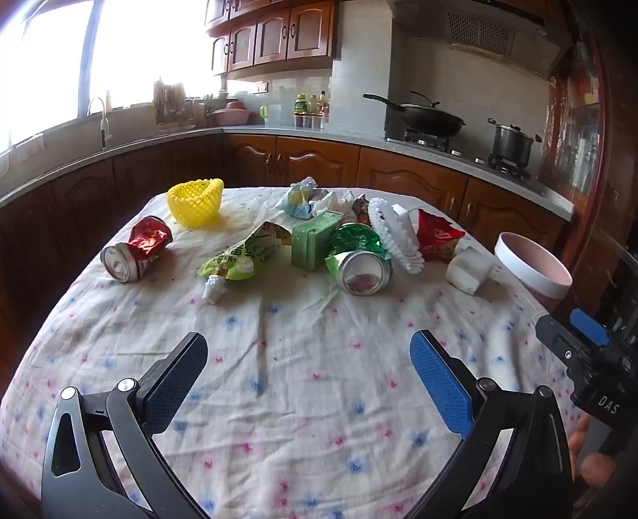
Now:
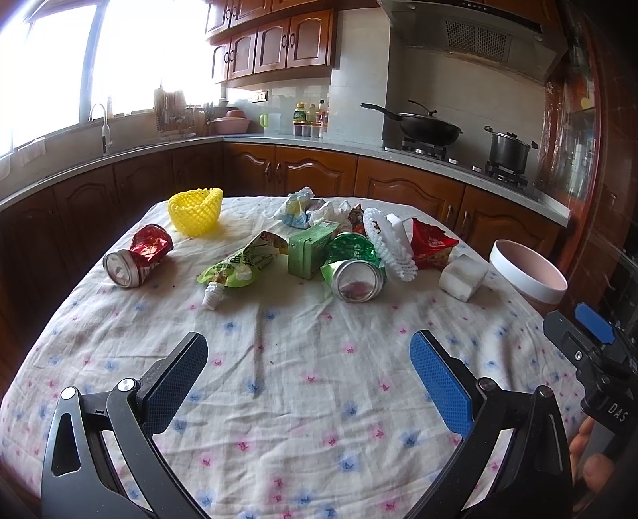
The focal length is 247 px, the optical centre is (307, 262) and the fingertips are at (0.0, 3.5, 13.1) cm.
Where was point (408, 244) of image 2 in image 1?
[414, 235]
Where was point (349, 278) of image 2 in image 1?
[355, 270]
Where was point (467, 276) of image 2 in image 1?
[473, 268]
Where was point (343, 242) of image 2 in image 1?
[348, 232]
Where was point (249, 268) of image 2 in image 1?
[251, 260]
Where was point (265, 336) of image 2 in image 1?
[268, 331]
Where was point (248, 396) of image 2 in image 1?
[251, 395]
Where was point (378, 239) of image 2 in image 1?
[384, 230]
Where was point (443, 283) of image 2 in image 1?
[449, 276]
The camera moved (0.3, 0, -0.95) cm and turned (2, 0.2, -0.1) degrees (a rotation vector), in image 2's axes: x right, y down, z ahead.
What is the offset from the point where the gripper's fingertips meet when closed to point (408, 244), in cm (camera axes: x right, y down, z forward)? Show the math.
In image 1: (414, 235)
Lens distortion: small
Corrected for the turn = (414, 235) rotated by (-2, -0.2, 0.1) degrees = (413, 244)
Shift in x = 413 - 408 = 5 px, too small to triangulate
Depth ≈ 30.7 cm
Right of the camera ≈ 13.4 cm
Down from the camera ≈ -2.4 cm
From the fingertips = (right, down, depth) - fingertips = (13.4, -2.4, 30.7) - (0.0, 3.5, 13.1) = (13.4, -5.9, 17.6) cm
Between the fingers? no
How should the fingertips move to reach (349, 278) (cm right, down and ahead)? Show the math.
In image 1: (355, 270)
Lens distortion: small
Corrected for the turn = (355, 270) rotated by (-2, -0.2, 0.1) degrees = (354, 279)
Shift in x = 354 - 349 = 5 px, too small to triangulate
Depth ≈ 25.3 cm
Right of the camera ≈ 4.5 cm
Down from the camera ≈ 1.6 cm
From the fingertips = (right, down, depth) - fingertips = (4.5, 1.6, 25.3) - (0.0, 3.5, 13.1) = (4.5, -1.9, 12.2) cm
Between the fingers? no
